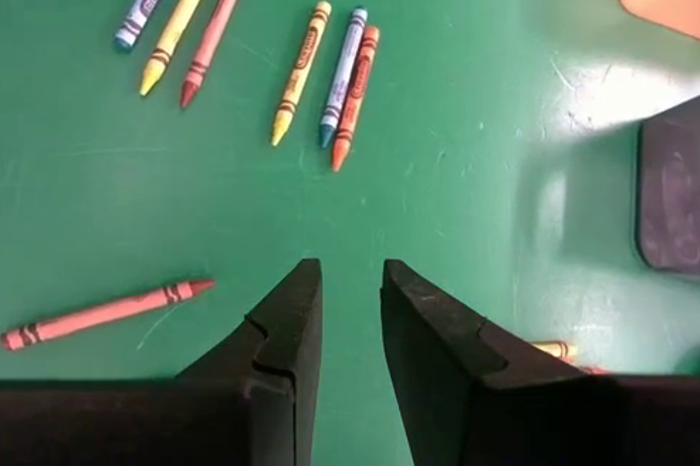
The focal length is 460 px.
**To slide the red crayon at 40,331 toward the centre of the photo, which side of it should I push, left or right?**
left

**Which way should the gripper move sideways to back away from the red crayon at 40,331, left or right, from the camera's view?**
right

